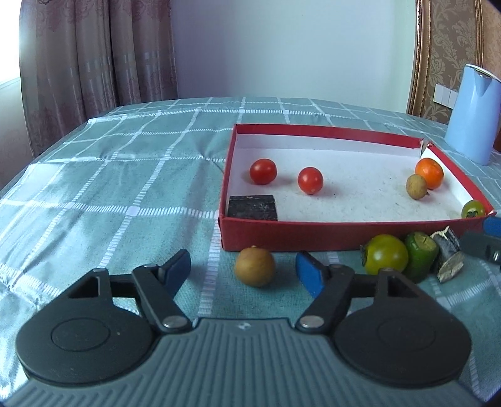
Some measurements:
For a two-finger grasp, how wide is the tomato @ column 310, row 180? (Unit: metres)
0.026 m or so.
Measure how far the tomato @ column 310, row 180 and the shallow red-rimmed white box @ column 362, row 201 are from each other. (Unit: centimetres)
6.3 cm
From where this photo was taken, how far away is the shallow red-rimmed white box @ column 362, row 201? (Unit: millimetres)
Maybe 222 mm.
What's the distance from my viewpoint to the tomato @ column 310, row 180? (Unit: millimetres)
About 219 mm from the camera.
